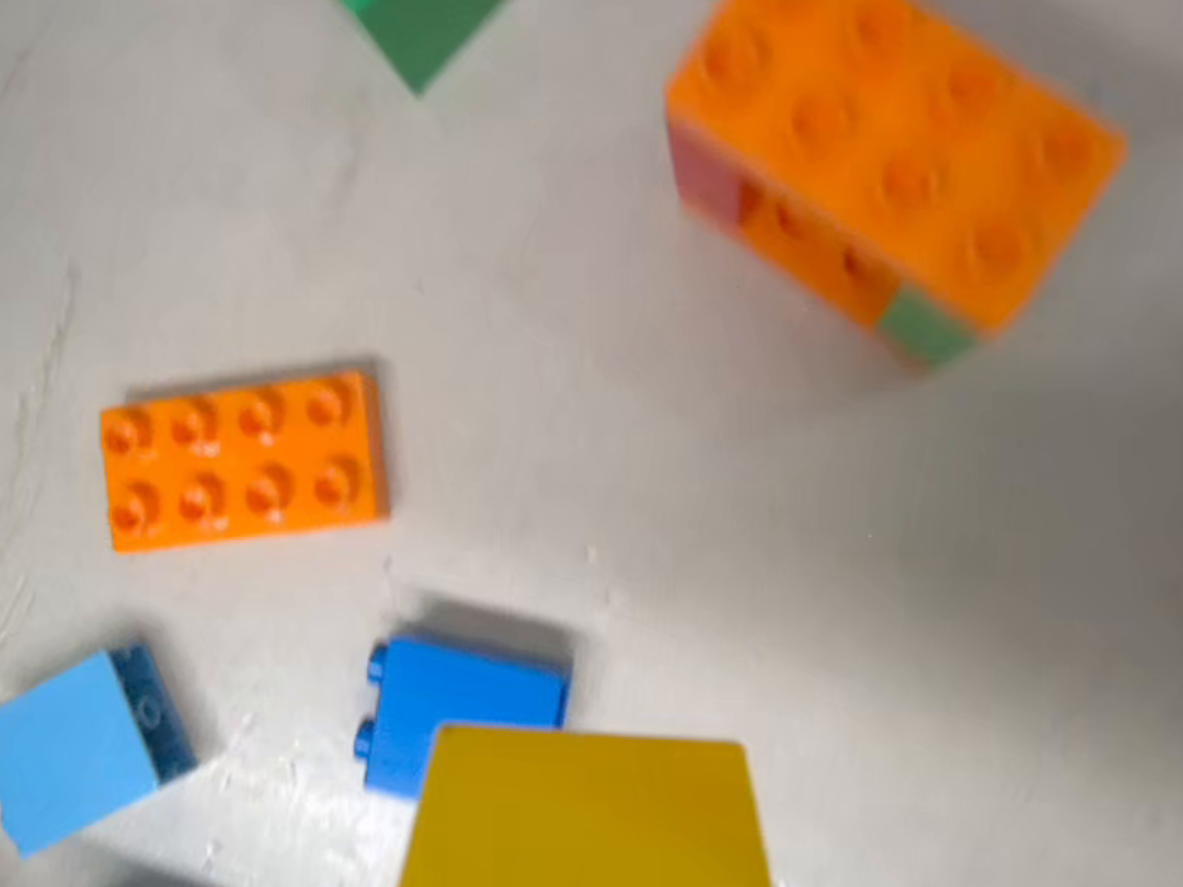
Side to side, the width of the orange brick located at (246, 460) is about 3.1 cm.
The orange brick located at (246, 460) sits 21.8 cm from the camera.
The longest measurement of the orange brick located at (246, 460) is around 6.5 cm.
